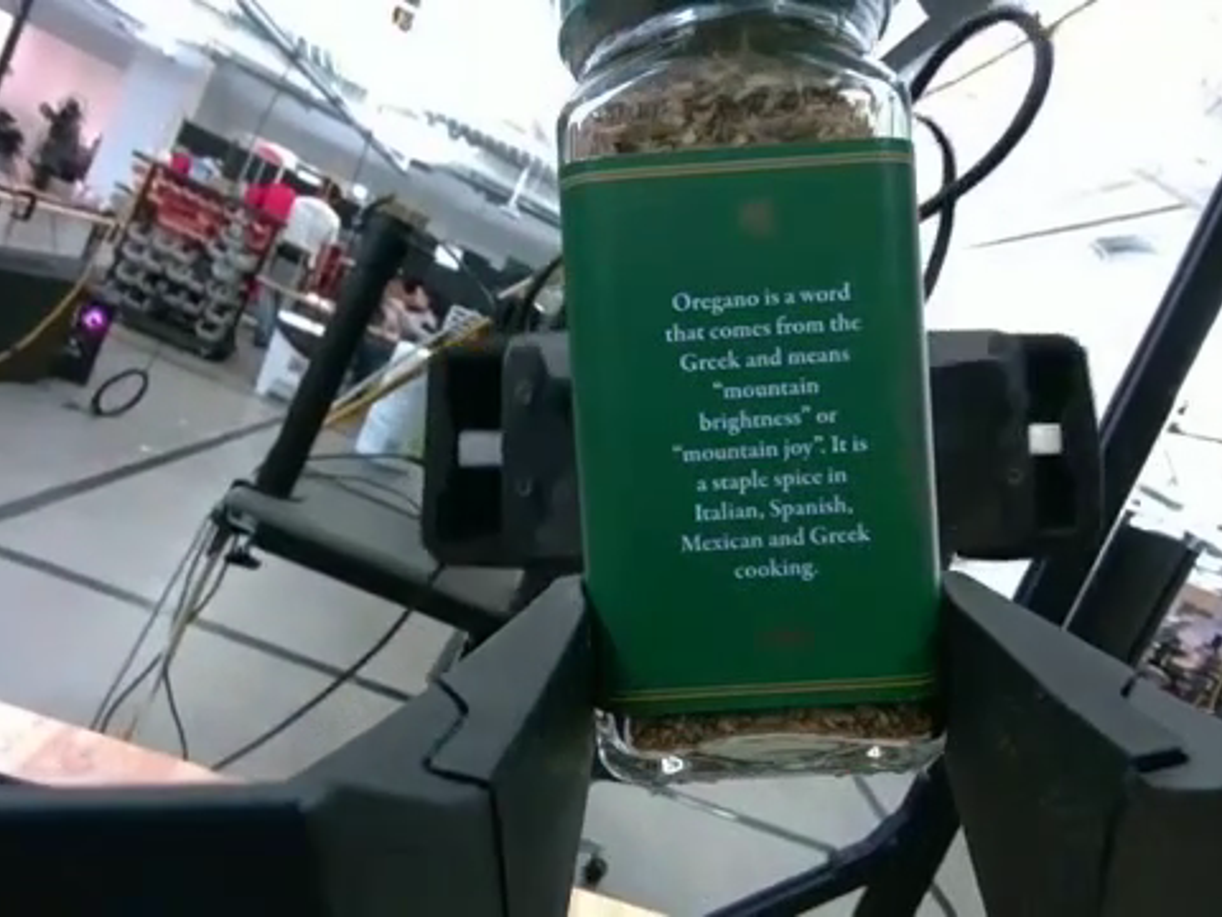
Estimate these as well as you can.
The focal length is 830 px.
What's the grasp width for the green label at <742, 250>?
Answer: about 3.9 cm
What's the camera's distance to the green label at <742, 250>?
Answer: about 9.1 cm
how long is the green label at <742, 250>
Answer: about 6.1 cm
